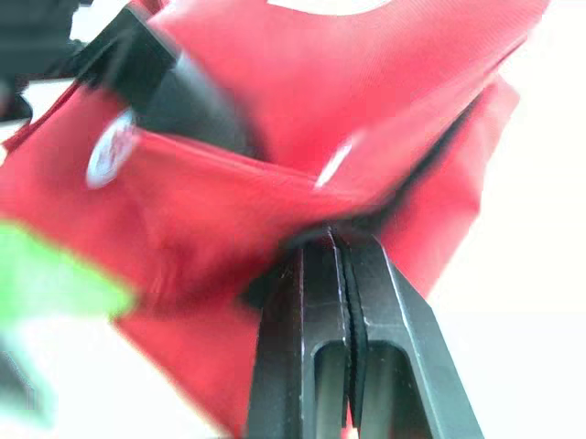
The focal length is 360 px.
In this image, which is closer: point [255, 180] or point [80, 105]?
Point [255, 180]
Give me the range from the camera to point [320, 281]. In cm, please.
About 6.7 centimeters
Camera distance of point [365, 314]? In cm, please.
About 6.1 centimeters
